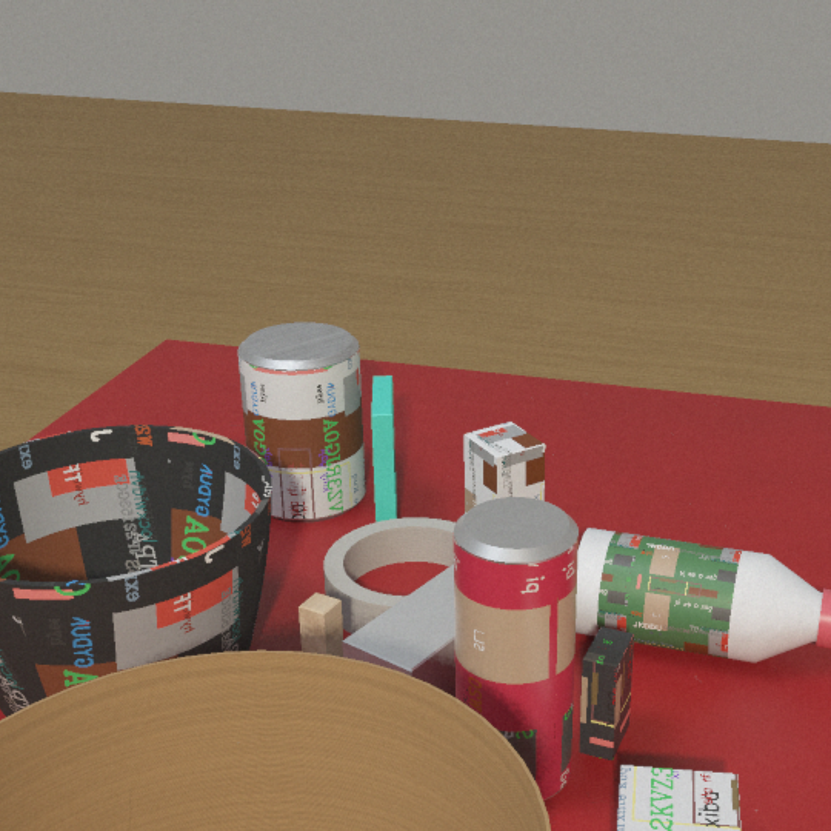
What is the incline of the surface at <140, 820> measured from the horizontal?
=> ~86 degrees
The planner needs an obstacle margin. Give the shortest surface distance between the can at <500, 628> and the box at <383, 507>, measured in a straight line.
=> ~19.3cm
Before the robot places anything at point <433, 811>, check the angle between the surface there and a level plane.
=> ~87 degrees
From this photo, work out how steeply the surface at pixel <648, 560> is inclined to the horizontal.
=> ~25 degrees
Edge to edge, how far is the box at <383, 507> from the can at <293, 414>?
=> ~0.9cm
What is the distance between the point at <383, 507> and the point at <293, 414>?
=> ~7.8cm
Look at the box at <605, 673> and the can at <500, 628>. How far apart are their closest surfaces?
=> ~0.8cm
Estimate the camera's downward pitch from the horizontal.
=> ~24 degrees
